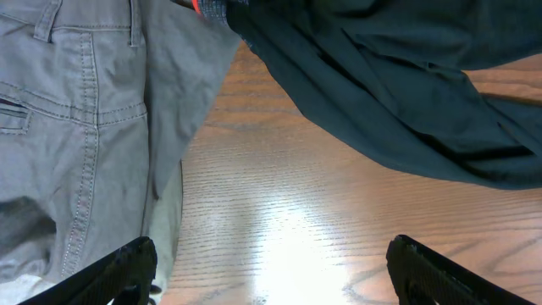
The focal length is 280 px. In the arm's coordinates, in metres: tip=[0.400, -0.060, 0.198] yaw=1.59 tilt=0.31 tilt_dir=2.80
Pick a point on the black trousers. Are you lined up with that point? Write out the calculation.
Black trousers: pixel (398, 93)
Where the gripper would land: (250, 151)
Error right in the image ≈ 0.157 m
Error up in the image ≈ 0.065 m
Image right, in the arm's axes = (cos(yaw), sin(yaw)) = (cos(1.59), sin(1.59)) = (-0.019, 1.000)
Image up, in the arm's axes = (-sin(yaw), cos(yaw)) = (-1.000, -0.019)
Move = error right × image right + error up × image up = 0.157 × (-0.019, 1.000) + 0.065 × (-1.000, -0.019) = (-0.068, 0.156) m
Goal = tip + move = (0.400, -0.060) + (-0.068, 0.156) = (0.332, 0.096) m
Distance to move = √((-0.068)² + 0.156²) = 0.170 m
Lined up (within 0.02 m)? 0.170 ≥ 0.02, so no
